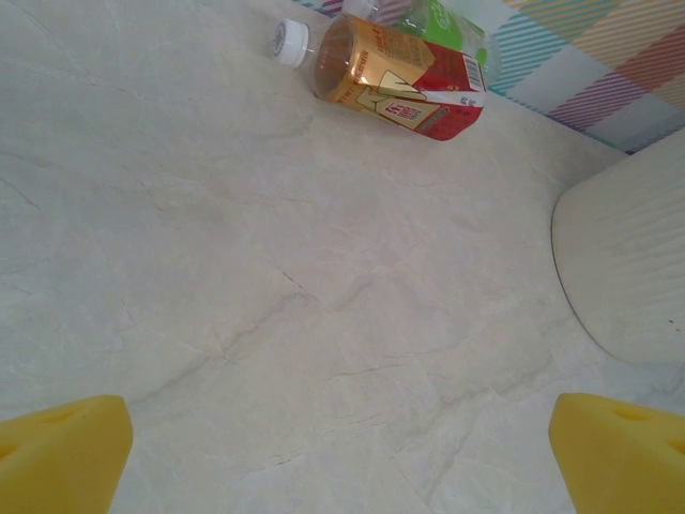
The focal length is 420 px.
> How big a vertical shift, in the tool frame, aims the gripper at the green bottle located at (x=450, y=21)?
up by 99mm
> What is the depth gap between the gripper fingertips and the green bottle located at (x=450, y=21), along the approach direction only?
367mm
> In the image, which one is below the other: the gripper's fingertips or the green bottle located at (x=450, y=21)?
the gripper's fingertips
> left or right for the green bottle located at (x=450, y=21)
right
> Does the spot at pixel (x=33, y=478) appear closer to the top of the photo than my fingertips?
no
